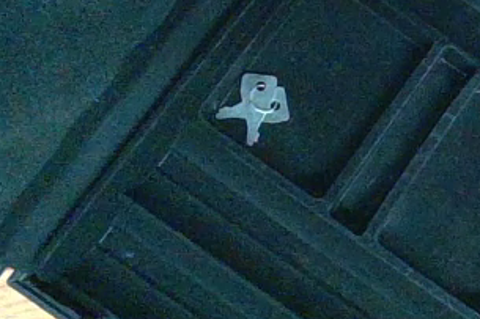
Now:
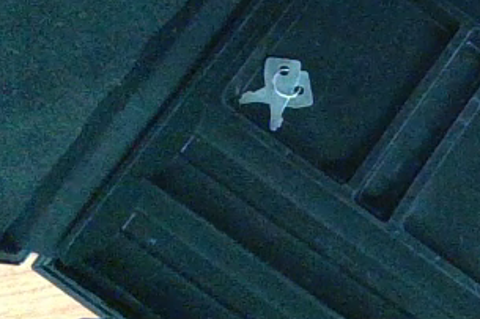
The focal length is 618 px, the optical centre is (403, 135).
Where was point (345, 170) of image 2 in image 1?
[320, 184]
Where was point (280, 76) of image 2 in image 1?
[257, 91]
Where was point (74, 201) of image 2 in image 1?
[50, 217]
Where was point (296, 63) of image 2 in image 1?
[273, 79]
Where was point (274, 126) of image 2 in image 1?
[251, 141]
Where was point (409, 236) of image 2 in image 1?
[383, 249]
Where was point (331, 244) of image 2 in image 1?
[306, 257]
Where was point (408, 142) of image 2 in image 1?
[382, 156]
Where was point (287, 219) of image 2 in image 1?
[263, 232]
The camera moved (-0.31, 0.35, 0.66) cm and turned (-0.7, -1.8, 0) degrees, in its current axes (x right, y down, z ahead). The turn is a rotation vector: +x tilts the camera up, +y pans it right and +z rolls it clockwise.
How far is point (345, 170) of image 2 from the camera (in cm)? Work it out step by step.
Match in image 1: (320, 184)
Lens distortion: small
With the camera's turn undone = (320, 184) rotated by (0.7, 1.8, 0) degrees = (340, 176)
Disparity in y = 176 - 170 = 6 px, too small to triangulate
Depth by eye ≈ 29.2 cm
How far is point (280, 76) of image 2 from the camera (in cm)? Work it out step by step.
Match in image 1: (257, 91)
Lens distortion: small
With the camera's turn undone = (257, 91) rotated by (0.7, 1.8, 0) degrees = (277, 84)
Disparity in y = 84 - 76 = 8 px, too small to triangulate
Depth by eye ≈ 29.2 cm
